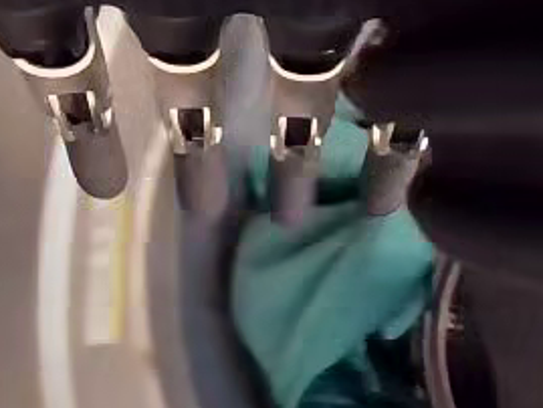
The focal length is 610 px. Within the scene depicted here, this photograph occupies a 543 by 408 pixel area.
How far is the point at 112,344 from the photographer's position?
0.983 ft

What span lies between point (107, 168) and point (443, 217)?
0.12m

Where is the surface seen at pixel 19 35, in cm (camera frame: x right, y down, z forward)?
(-4.4, -2.9, 11.7)

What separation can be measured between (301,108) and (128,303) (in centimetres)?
18.2

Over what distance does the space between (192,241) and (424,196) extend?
222mm

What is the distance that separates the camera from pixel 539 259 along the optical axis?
0.06 meters

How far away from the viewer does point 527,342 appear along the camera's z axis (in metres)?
0.06

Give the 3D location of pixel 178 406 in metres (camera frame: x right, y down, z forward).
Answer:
(-0.042, 0.091, 0.266)

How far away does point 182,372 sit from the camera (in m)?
0.27

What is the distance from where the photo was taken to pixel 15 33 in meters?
0.12

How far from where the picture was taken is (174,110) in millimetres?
154

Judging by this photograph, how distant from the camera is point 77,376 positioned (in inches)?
12.29

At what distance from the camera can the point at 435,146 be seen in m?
0.07

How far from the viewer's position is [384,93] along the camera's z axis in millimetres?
69

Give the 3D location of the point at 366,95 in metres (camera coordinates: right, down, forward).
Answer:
(0.011, -0.012, 0.073)
